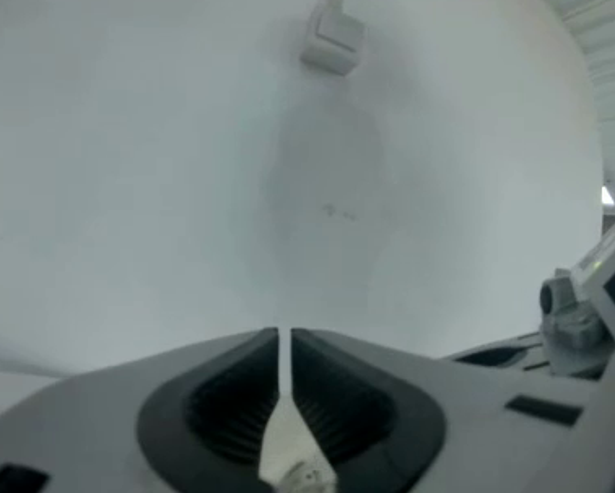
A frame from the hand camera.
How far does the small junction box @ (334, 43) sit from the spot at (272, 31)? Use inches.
4.0
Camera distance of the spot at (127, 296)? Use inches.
11.4
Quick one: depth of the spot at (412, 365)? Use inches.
3.0
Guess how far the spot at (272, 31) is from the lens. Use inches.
11.4
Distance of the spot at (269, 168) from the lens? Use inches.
12.8
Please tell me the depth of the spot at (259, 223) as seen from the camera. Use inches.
13.1
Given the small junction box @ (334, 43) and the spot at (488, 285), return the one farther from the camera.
spot at (488, 285)
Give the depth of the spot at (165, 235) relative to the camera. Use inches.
11.6
